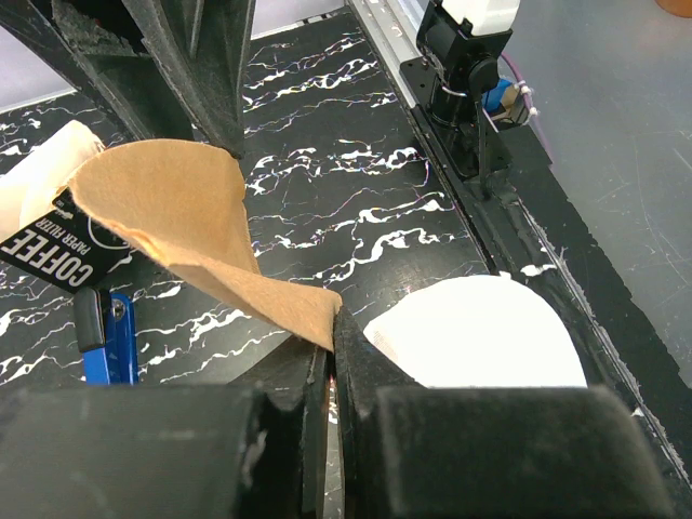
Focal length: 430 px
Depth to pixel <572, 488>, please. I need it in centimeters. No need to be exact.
Somewhere near 3 centimetres.
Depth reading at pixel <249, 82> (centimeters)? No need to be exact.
Somewhere near 59 centimetres.
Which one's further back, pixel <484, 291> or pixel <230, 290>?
Pixel <484, 291>, I'd say.
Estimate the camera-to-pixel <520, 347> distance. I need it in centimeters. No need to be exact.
That's 20 centimetres.
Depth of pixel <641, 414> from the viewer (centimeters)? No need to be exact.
40 centimetres, roughly.
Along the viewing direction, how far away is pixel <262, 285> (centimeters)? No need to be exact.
It's 9 centimetres away.
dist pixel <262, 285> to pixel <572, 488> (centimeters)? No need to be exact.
Around 7 centimetres, point to point.
